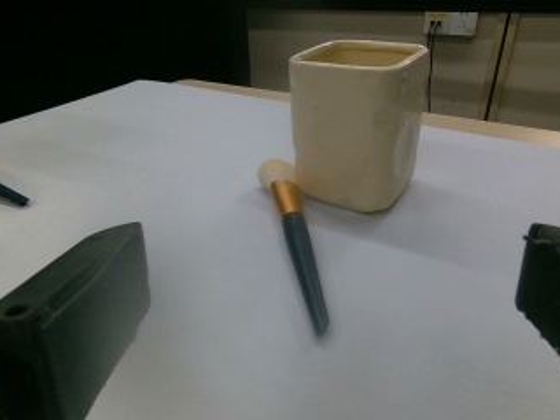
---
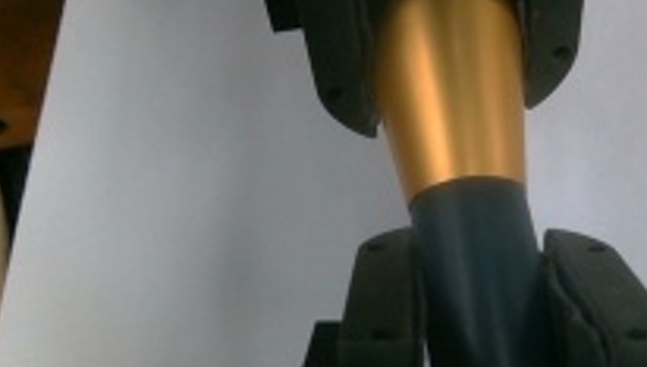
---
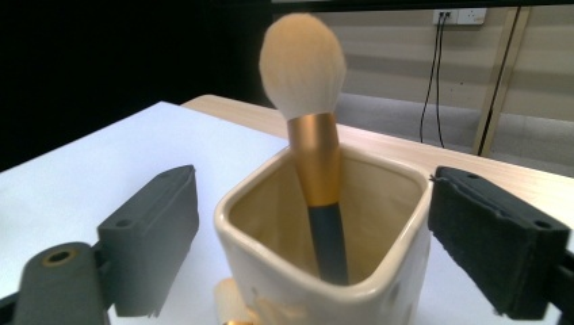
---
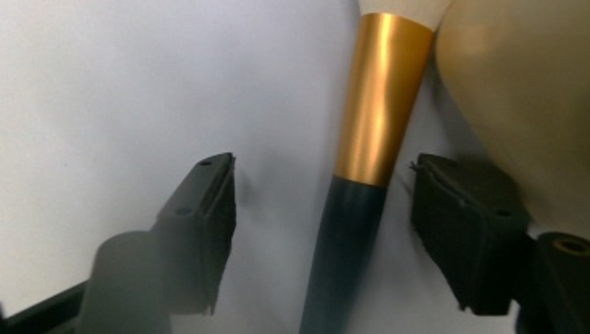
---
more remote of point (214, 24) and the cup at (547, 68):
point (214, 24)
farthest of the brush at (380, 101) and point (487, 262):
the brush at (380, 101)
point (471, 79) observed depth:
3 in
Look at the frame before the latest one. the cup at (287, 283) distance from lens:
4 in
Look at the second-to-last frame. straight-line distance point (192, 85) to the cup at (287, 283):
49 in
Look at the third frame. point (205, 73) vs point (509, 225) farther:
point (205, 73)
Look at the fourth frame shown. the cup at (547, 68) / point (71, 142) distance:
5 in
